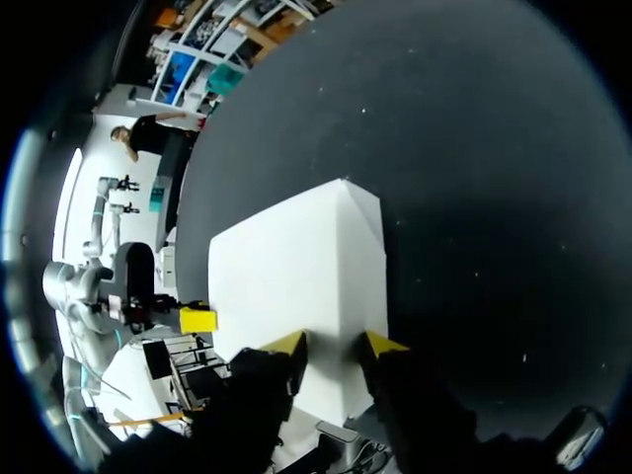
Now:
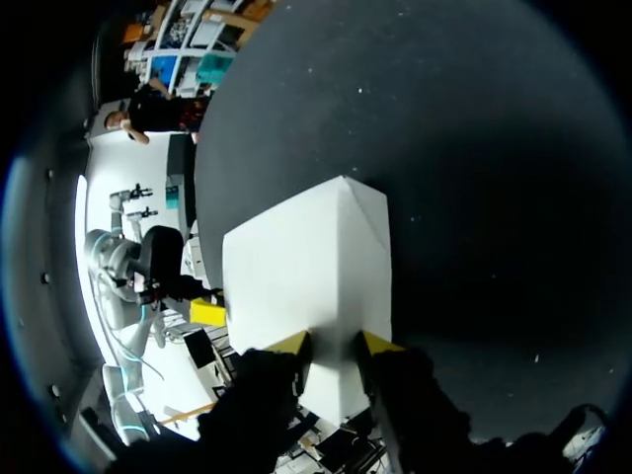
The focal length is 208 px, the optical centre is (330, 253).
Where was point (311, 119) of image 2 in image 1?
[314, 132]
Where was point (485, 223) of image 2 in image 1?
[468, 227]
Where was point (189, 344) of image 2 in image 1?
[147, 352]
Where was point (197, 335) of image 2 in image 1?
[156, 345]
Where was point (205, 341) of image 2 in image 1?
[164, 353]
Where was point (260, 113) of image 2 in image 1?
[265, 123]
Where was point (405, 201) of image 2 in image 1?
[393, 208]
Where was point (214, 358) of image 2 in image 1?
[171, 373]
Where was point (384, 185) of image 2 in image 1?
[377, 193]
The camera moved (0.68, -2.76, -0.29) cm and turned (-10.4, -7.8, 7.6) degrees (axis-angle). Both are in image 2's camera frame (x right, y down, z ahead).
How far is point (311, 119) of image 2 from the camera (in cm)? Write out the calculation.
In image 1: (314, 132)
Lens distortion: too large to triangulate
Depth ≈ 16.4 cm
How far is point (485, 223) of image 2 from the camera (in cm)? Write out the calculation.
In image 1: (468, 227)
Lens distortion: too large to triangulate
Depth ≈ 8.7 cm
